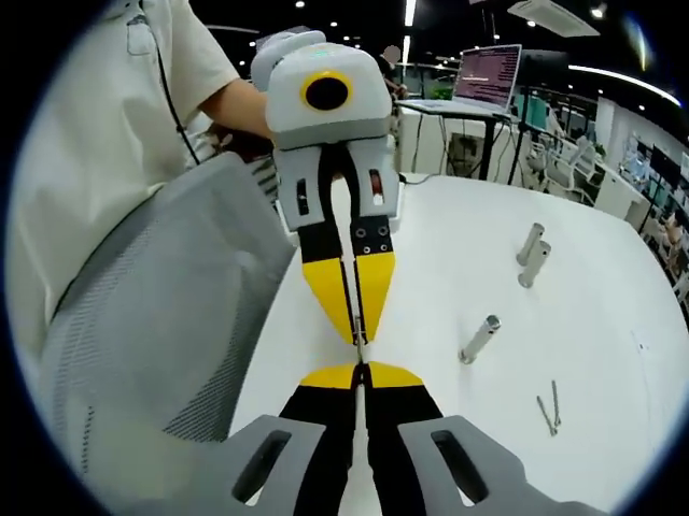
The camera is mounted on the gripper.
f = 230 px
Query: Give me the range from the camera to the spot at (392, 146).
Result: 13.6 cm
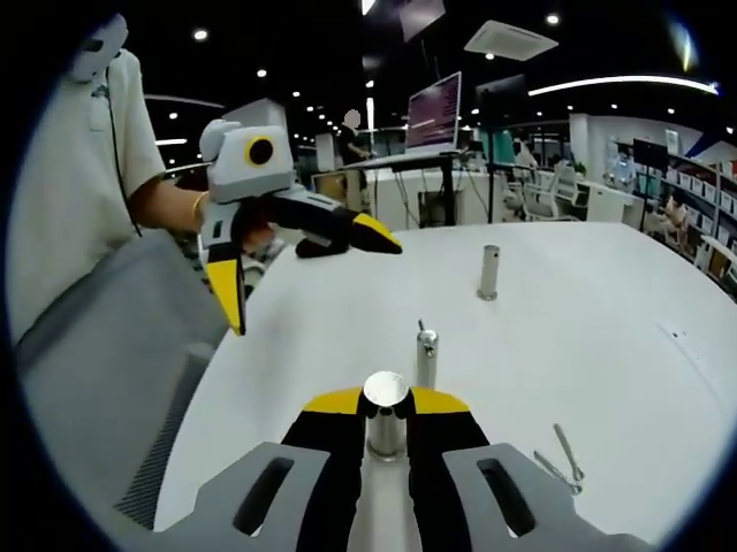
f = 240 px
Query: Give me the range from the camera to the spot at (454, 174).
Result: 196.3 cm
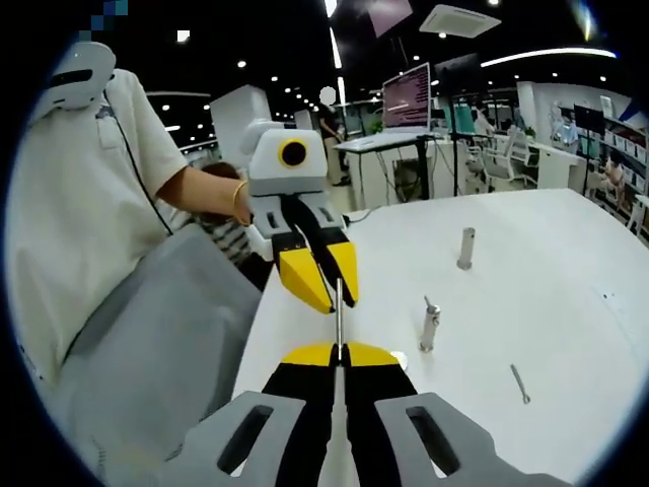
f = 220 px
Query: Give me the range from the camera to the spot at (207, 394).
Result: 18.6 cm
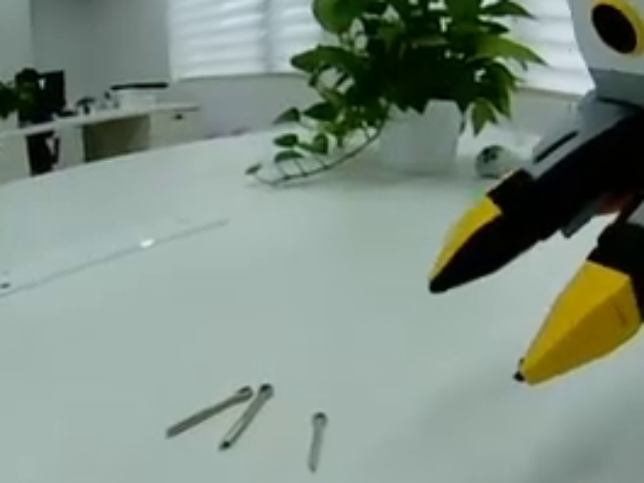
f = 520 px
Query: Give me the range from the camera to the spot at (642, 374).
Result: 28.8 cm
